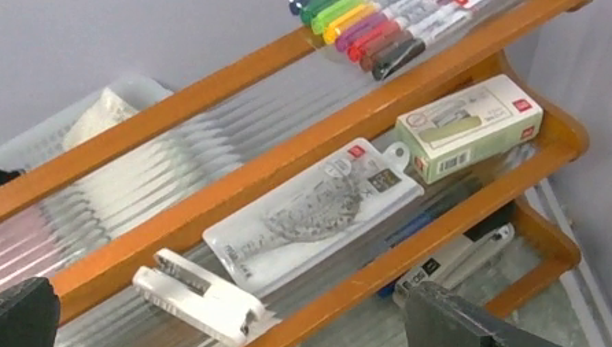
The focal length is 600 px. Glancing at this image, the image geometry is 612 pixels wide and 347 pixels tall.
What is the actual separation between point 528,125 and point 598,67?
14.2 cm

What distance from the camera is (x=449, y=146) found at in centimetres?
50.8

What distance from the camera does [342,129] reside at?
15.05 inches

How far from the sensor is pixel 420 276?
576 mm

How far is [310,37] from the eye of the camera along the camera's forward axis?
0.438 m

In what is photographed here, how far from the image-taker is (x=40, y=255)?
0.338m

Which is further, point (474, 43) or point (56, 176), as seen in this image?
point (474, 43)

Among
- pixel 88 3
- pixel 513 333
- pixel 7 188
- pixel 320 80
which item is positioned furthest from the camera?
pixel 88 3

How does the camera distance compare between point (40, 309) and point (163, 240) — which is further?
point (163, 240)

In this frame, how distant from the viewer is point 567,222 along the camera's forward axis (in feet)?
2.280

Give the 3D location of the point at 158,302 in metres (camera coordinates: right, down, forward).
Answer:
(-0.115, 0.100, 0.450)

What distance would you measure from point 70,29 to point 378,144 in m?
0.370

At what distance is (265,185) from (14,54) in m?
0.456

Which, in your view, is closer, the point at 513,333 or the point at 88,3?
the point at 513,333

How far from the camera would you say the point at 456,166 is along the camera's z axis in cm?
52.0

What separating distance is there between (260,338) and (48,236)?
17.0cm

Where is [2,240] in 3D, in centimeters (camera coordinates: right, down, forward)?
(-18.7, 4.1, 34.8)

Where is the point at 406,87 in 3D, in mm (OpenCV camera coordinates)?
(65, -56, 401)

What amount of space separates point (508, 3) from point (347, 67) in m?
0.122

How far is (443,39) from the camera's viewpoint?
421 millimetres

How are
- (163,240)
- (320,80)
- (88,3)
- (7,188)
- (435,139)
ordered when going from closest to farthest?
(163,240) < (7,188) < (320,80) < (435,139) < (88,3)

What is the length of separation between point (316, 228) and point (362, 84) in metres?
0.133

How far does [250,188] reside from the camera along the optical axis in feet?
1.178
